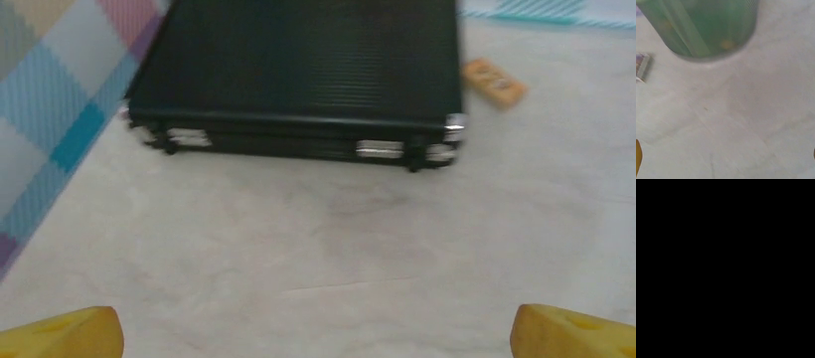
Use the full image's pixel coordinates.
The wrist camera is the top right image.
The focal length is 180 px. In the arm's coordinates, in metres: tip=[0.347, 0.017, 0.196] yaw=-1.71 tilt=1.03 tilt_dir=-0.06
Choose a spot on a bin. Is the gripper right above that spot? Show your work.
Bin: pixel (702, 14)
Spot straight below the gripper: (744, 175)
Gap right in the image ≈ -0.041 m
Gap up in the image ≈ 0.192 m
Image right, in the arm's axes = (cos(yaw), sin(yaw)) = (cos(-1.71), sin(-1.71)) = (-0.139, -0.990)
Image up, in the arm's axes = (-sin(yaw), cos(yaw)) = (0.990, -0.139)
Move = gap right * image right + gap up * image up = -0.041 * (-0.139, -0.990) + 0.192 * (0.990, -0.139) = (0.196, 0.014) m
New position = tip + move = (0.347, 0.017) + (0.196, 0.014) = (0.543, 0.031) m
Length of the move = sqrt(0.196^2 + 0.014^2) = 0.196 m
Lined up (within 0.02 m)? 0.196 >= 0.02, so no
